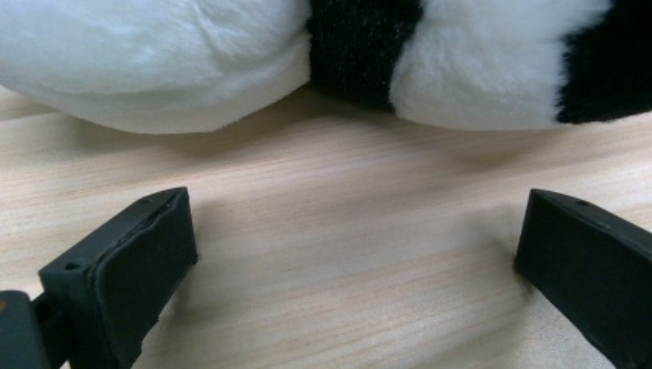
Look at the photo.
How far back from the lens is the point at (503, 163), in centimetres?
Depth: 11.7 cm.
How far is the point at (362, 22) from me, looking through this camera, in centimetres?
About 6.8 cm from the camera.
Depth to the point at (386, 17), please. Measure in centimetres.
That's 6.4 cm.
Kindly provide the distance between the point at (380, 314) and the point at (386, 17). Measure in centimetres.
I get 7.8 cm.
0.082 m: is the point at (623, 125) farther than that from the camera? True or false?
true
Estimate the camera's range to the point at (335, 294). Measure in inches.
About 3.9 in.
